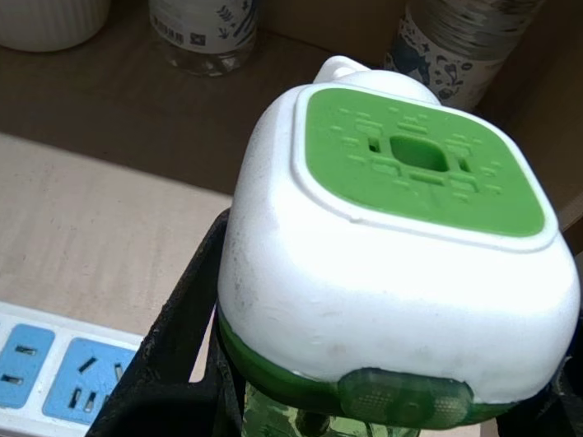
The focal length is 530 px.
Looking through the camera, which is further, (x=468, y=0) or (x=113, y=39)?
(x=113, y=39)

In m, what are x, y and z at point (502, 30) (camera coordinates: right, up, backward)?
(0.112, 0.100, -0.281)

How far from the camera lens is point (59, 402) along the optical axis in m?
0.24

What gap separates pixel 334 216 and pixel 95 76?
0.33m

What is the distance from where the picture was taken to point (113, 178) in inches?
13.15

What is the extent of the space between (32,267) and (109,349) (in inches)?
3.00

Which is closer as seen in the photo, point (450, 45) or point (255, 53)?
point (450, 45)

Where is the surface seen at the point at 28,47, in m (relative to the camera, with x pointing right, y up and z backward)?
(-0.164, 0.107, -0.350)

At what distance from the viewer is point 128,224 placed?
12.65 inches

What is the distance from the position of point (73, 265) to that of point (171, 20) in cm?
15.6

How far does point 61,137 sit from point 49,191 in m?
0.04

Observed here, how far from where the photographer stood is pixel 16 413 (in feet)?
0.78

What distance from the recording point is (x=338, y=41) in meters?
0.39

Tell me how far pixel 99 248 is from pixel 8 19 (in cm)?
14.8

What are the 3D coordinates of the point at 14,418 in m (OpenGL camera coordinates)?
(-0.121, -0.088, -0.236)

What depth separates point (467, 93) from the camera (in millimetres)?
319

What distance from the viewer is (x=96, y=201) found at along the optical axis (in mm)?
326

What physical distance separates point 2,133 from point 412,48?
252 mm

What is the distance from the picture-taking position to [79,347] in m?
0.26

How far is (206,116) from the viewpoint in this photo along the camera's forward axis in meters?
0.36
